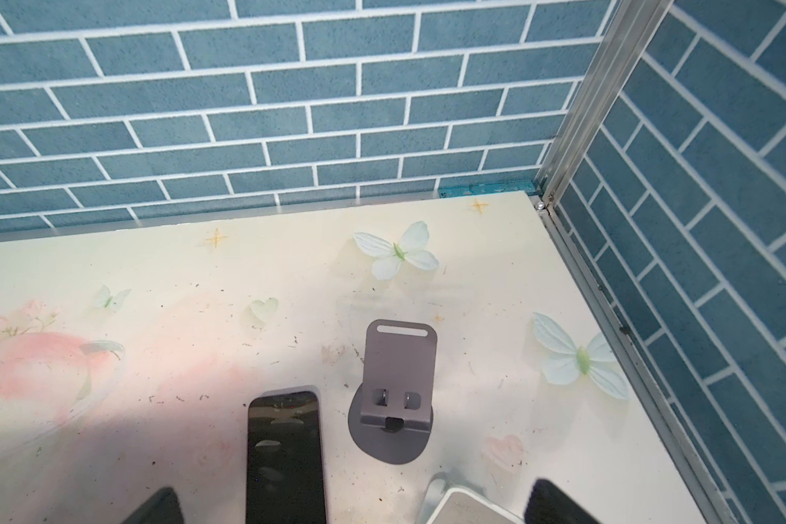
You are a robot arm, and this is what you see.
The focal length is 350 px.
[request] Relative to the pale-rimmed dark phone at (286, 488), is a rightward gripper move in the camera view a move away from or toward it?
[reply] away from
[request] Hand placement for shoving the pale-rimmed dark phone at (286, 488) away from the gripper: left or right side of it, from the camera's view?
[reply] right
